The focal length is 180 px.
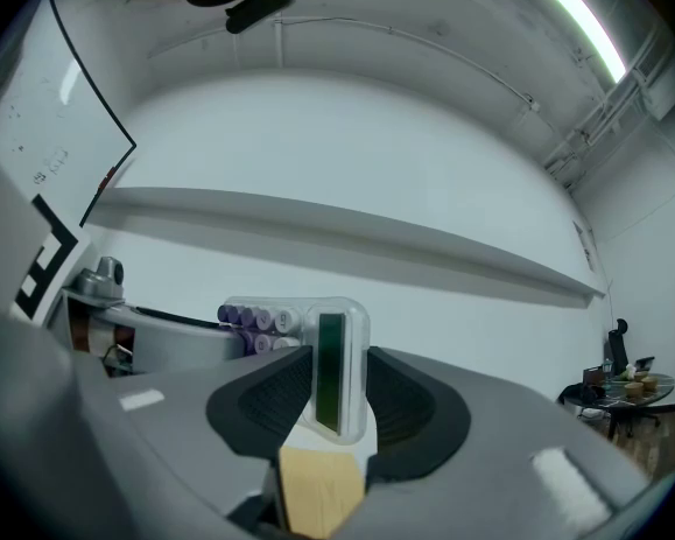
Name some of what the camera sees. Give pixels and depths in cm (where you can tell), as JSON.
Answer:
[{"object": "table", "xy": [318, 490]}, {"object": "calculator", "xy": [330, 367], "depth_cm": 10.6}]

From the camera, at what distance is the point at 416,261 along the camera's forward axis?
2.118 feet

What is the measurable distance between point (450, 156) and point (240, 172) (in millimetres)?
934

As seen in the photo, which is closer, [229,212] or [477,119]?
[229,212]

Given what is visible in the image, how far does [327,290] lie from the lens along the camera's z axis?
22.54 inches

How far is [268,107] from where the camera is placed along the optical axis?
65.4 cm

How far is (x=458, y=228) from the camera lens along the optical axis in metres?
0.52

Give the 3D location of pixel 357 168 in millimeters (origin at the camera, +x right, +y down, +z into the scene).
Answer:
(68, -350, 550)

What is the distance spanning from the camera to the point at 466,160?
70.4 centimetres

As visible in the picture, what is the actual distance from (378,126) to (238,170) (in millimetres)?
666

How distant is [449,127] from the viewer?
0.82m

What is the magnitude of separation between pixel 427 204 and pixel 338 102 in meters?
0.80

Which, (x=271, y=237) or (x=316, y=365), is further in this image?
(x=271, y=237)

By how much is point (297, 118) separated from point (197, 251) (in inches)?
28.16

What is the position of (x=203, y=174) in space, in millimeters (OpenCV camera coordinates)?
(-466, -325, 472)

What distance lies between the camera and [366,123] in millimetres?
678

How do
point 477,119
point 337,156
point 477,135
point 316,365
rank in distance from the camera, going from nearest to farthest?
point 316,365
point 337,156
point 477,135
point 477,119

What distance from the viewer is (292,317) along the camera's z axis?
122mm
